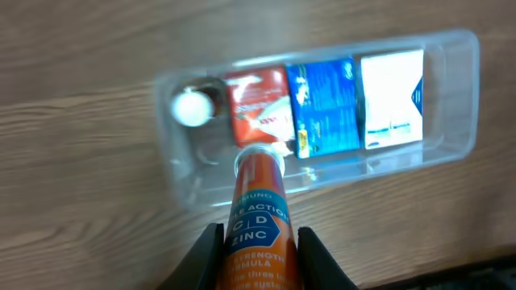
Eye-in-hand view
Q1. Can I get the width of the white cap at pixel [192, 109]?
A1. approximately 1.2 inches

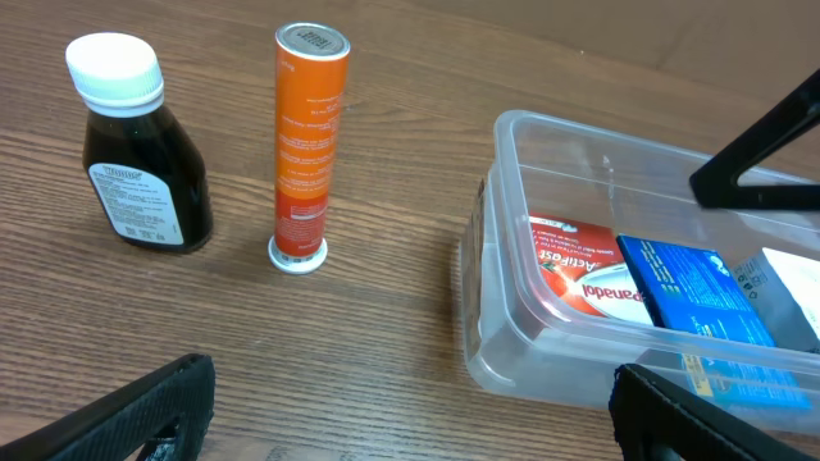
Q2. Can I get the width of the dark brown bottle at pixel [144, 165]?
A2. approximately 1.8 inches

